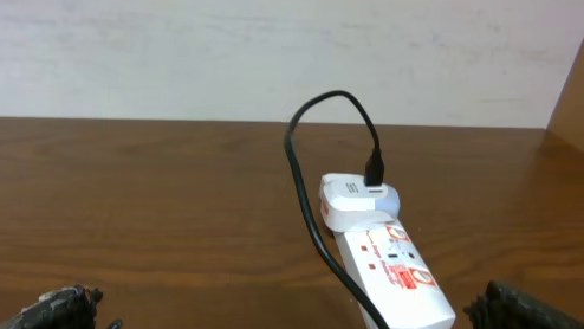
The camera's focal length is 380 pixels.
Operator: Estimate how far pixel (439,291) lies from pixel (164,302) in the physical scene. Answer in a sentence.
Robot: I get 21.2 cm.
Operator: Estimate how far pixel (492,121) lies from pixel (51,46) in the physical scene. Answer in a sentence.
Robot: I get 70.5 cm.
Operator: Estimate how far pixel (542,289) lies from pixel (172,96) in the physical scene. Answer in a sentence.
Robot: I get 51.9 cm.
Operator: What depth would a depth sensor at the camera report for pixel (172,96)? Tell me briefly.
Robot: Looks like 58.5 cm.
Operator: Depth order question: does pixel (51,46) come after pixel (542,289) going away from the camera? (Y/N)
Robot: Y.
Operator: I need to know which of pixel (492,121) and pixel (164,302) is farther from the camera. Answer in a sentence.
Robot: Pixel (492,121) is the more distant one.
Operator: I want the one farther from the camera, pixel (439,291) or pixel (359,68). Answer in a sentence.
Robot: That would be pixel (359,68).
